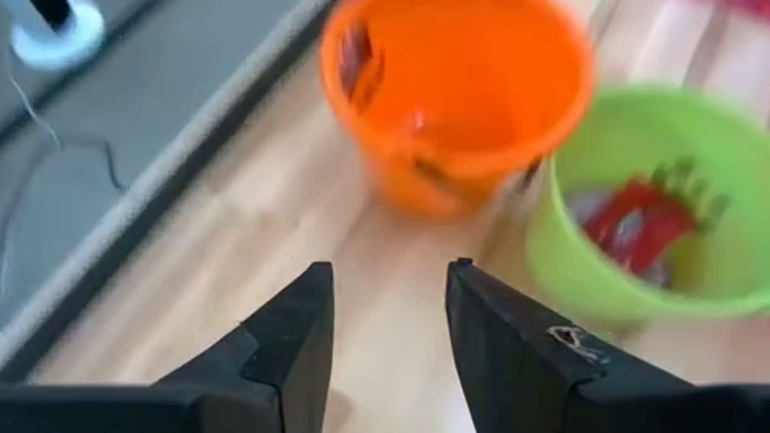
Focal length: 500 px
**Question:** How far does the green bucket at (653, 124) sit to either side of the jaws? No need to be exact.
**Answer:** right: 201 mm

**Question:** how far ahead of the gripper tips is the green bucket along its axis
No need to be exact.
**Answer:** 240 mm

